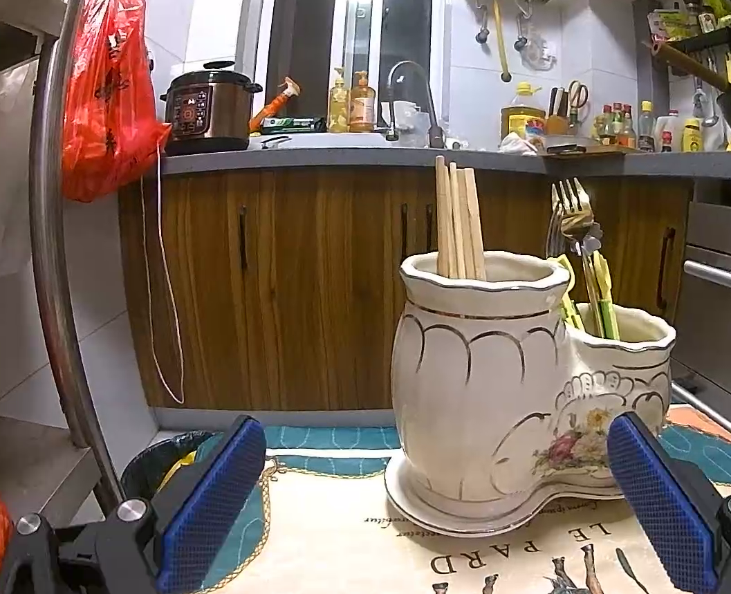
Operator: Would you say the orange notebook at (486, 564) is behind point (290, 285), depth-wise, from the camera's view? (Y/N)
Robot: I can't spot any orange notebook.
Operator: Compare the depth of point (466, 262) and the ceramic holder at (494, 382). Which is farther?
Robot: Point (466, 262).
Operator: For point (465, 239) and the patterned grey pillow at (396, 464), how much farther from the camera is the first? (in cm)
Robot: There isn't a patterned grey pillow in this view.
